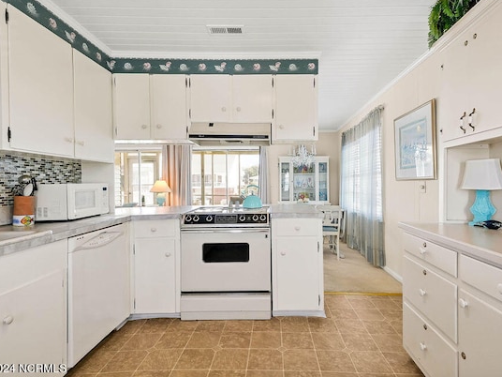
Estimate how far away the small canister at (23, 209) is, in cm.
181.2
